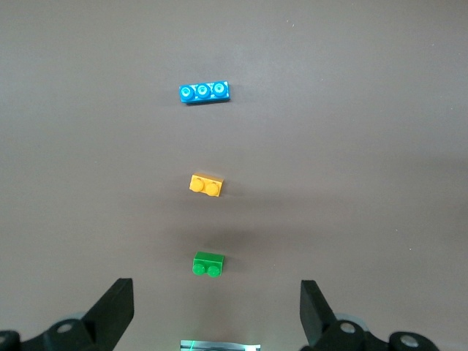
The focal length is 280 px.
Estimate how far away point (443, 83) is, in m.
0.56
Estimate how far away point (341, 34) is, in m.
0.55
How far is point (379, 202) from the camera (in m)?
0.61
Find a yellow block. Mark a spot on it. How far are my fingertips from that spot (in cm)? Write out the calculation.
Where the fingertips would meet: at (218, 285), depth ≈ 16.4 cm
Yellow block: at (207, 184), depth ≈ 57.2 cm
Forward = object depth - fingertip depth = 57.2 - 16.4 = 40.8 cm
Right of the fingertips ≈ -4.8 cm
Down from the fingertips ≈ -5.0 cm
Total distance = √(forward² + right² + down²) = √(40.8² + (-4.8)² + (-5.0)²) = 41.4 cm
